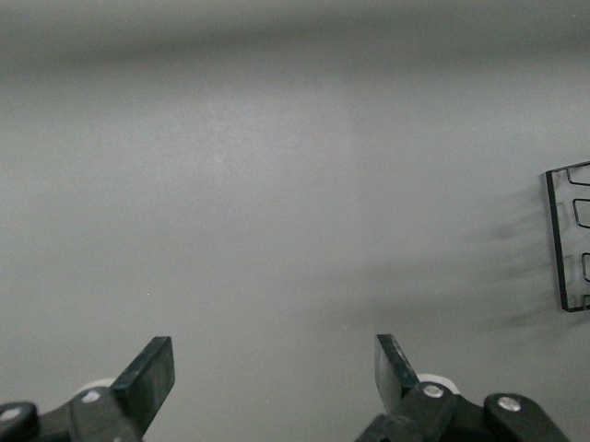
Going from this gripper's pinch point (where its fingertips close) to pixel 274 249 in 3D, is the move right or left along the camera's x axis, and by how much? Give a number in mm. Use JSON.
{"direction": "left", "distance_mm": 27}

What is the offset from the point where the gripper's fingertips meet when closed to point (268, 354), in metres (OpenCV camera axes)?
(-0.038, 0.153, 0.425)

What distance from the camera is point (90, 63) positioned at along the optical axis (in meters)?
0.554

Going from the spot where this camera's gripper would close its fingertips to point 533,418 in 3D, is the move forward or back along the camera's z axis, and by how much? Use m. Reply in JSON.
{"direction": "back", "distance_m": 0.073}

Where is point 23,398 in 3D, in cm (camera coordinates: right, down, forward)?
(-47.0, 29.7, 60.8)

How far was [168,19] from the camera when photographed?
54.4 cm

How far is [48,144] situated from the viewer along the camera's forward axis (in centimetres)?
56.8

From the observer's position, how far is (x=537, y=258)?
56.0 cm

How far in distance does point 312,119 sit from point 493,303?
411mm

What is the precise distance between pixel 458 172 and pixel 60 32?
2.151ft

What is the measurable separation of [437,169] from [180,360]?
1.706 feet

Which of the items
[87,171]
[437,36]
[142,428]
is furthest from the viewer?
[87,171]

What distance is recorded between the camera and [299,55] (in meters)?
0.543

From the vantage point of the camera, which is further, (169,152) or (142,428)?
(169,152)

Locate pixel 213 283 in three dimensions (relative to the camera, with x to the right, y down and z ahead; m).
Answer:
(-0.137, 0.095, 0.581)

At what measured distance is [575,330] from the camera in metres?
0.569

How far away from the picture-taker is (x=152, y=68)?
55.2 cm

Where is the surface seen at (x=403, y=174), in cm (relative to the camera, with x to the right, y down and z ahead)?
(16.4, -7.9, 55.5)

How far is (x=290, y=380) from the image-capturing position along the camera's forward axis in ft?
1.942

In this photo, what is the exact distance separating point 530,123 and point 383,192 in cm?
24.6

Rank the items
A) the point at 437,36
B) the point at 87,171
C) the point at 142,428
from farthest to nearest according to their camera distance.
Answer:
the point at 87,171
the point at 437,36
the point at 142,428

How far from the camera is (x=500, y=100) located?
0.539m

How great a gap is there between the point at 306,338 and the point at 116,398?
0.494 meters

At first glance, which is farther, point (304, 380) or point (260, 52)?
point (304, 380)

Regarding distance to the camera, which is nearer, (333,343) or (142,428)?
(142,428)

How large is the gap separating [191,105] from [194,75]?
0.148 feet

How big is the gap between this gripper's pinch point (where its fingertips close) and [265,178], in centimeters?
42.2
